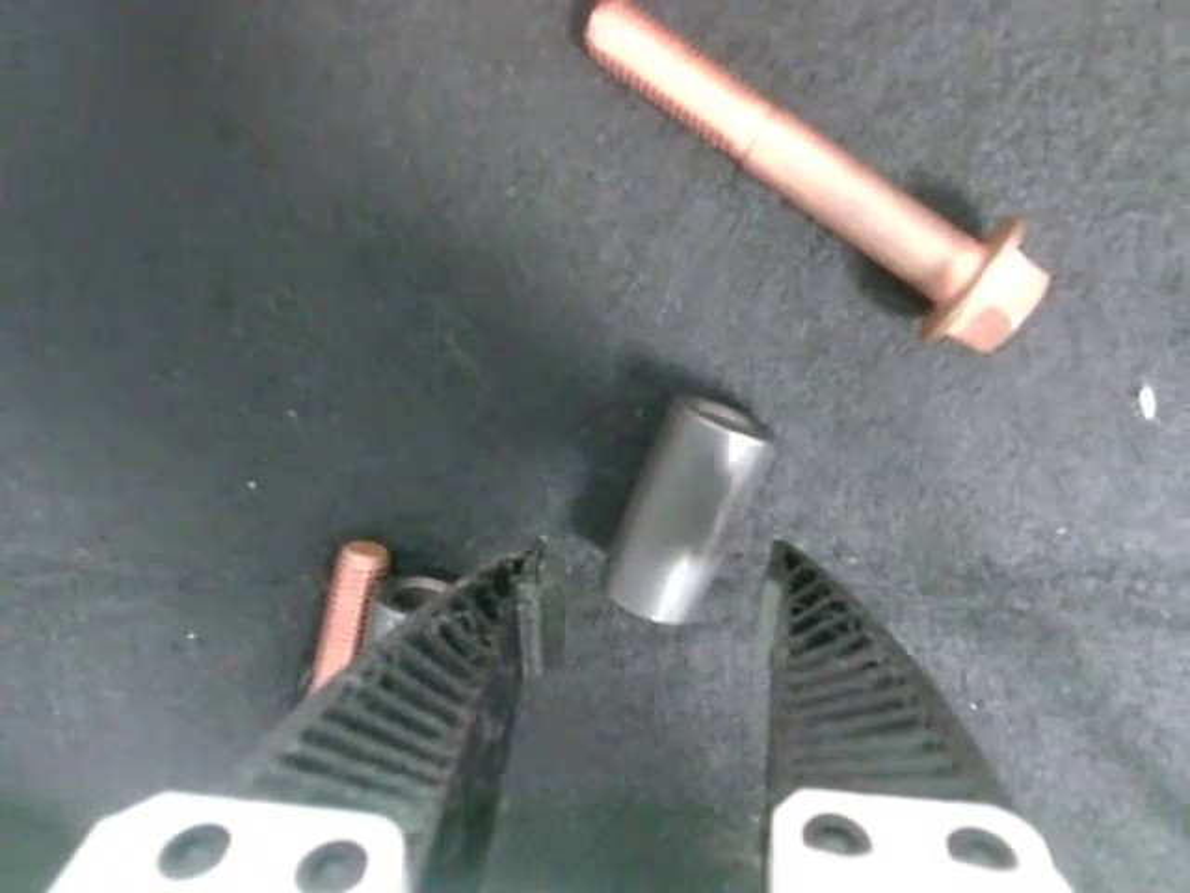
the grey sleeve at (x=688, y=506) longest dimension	0.038 m
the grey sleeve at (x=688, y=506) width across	0.019 m
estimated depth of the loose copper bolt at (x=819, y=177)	0.117 m
